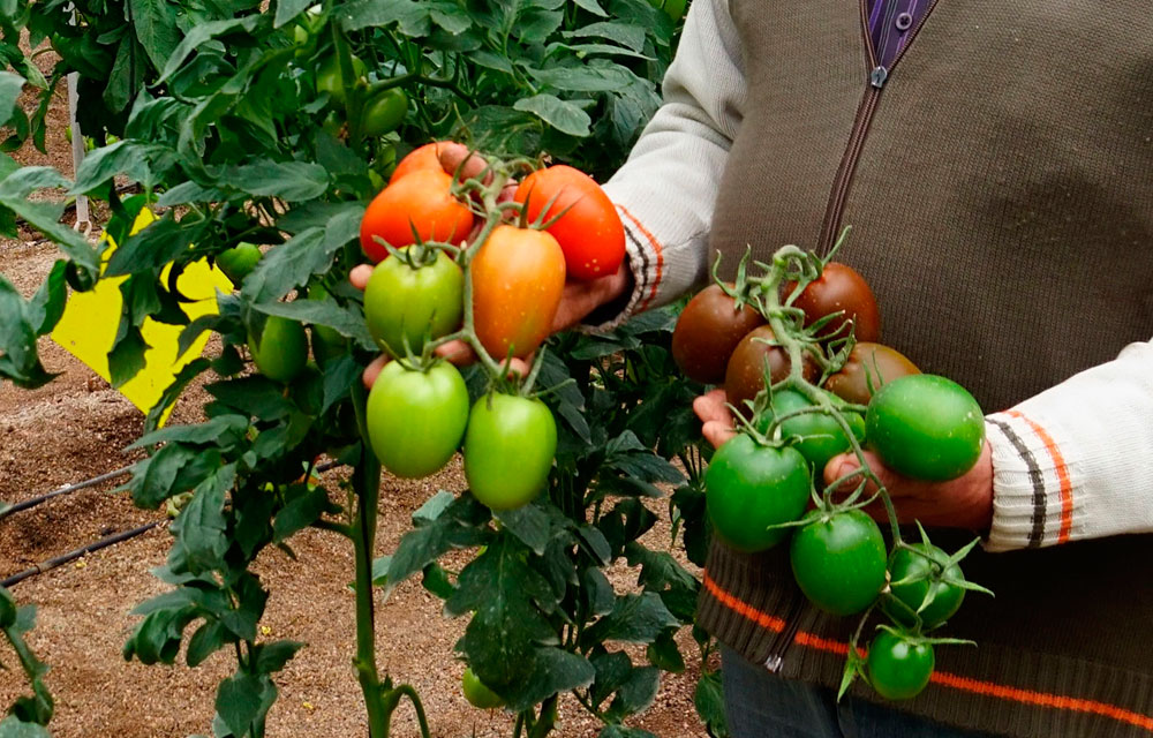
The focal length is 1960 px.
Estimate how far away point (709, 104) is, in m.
1.449
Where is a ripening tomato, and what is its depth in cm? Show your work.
Pixel: (515, 290)
Opposite edges: (502, 359), (525, 230)
Size in pixels = √((525 - 502)² + (359 - 230)²) = 131 px
Physical size ≈ 7.9 cm
Distance = focal length × physical size / size in pixels = 1960 × 7.9 / 131 = 118.2 cm
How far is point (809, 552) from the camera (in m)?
1.141
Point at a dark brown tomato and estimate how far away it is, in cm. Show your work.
Pixel: (710, 333)
Opposite edges: (688, 377), (730, 298)
Size in pixels = √((730 - 688)² + (377 - 298)²) = 89 px
Physical size ≈ 5.8 cm
Distance = focal length × physical size / size in pixels = 1960 × 5.8 / 89 = 127.7 cm
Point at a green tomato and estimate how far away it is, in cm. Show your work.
Pixel: (754, 492)
Opposite edges: (737, 549), (769, 446)
Size in pixels = √((769 - 737)² + (549 - 446)²) = 108 px
Physical size ≈ 6.3 cm
Distance = focal length × physical size / size in pixels = 1960 × 6.3 / 108 = 114.3 cm
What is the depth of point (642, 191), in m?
1.390
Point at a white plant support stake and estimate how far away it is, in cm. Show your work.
Pixel: (77, 150)
Opposite edges: (72, 73), (83, 228)
Size in pixels = √((83 - 72)² + (228 - 73)²) = 155 px
Physical size ≈ 18.4 cm
Distance = focal length × physical size / size in pixels = 1960 × 18.4 / 155 = 232.7 cm
